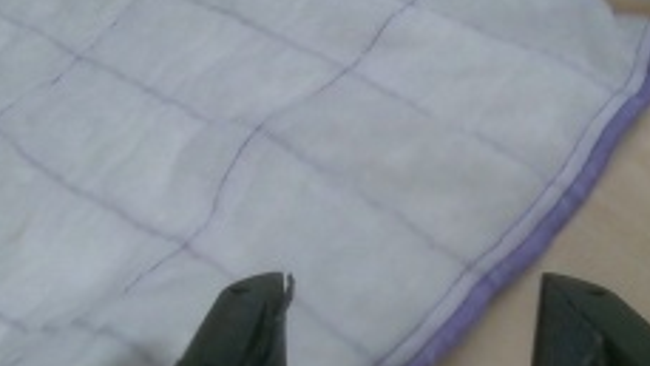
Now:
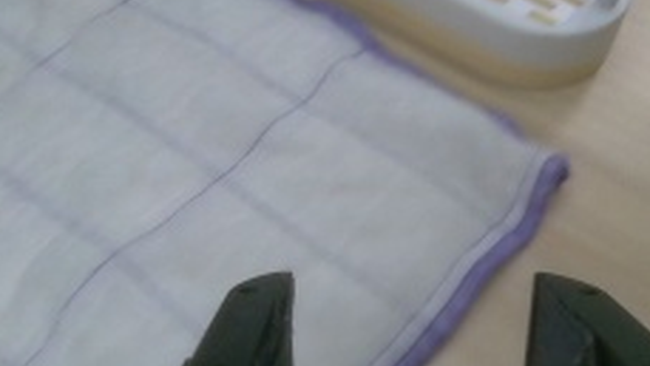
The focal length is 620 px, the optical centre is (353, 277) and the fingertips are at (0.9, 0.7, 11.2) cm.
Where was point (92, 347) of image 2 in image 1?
[253, 216]
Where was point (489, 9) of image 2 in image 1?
out of view
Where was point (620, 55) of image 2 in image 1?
out of view
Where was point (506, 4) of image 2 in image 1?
out of view
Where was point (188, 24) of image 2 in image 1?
out of view
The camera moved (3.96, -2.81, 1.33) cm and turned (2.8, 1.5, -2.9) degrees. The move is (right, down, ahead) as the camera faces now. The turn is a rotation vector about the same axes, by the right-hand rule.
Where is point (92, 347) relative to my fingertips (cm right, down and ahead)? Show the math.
Same point in image 1: (253, 216)
Lens distortion: small
Without the rotation = (253, 216) rotated by (-2.8, -1.5, 2.9) degrees = (239, 241)
Parallax in x = 239 - 92 = 147 px
Pixels from centre = 239 - 353 = -114 px
Depth = (focal length * move right - pixels from centre * move ahead) / parallax = (620 * 3.96 - (-114) * 1.33) / 147 = (2455.2 - (-151.62)) / 147 = 2606.82 / 147 = 17.7 cm
Right of the camera = (x - centre x) * depth / focal length = (92 - 353) * 17.7 / 620 = -7.5 cm
Down from the camera = (y - centre y) * depth / focal length = (347 - 277) * 17.7 / 620 = 2.0 cm
Offset = (right, down, depth) - fingertips = (-7.5, 2.0, 17.7) - (0.9, 0.7, 11.2) = (-8.4, 1.3, 6.5) cm
Between the fingers? no
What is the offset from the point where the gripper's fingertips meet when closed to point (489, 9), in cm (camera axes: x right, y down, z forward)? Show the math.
Same point in image 1: out of view, so can't triangulate
Depth: about 21.1 cm
Right of the camera = (x - centre x) * depth / focal length = (489 - 353) * 21.1 / 620 = 4.6 cm
Down from the camera = (y - centre y) * depth / focal length = (9 - 277) * 21.1 / 620 = -9.1 cm
Offset = (right, down, depth) - fingertips = (4.6, -9.1, 21.1) - (0.9, 0.7, 11.2) = (3.7, -9.8, 9.9) cm
Between the fingers? no
